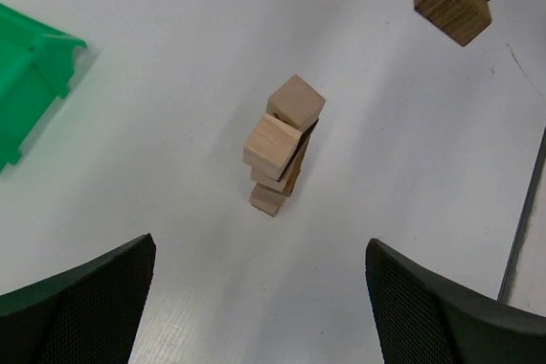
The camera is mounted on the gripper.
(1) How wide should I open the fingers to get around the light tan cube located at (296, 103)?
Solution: 3.5 cm
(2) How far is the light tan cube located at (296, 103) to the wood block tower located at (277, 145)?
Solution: 3.6 cm
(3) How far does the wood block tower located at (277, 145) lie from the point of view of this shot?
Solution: 25.3 cm
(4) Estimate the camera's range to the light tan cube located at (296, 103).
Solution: 26.5 cm
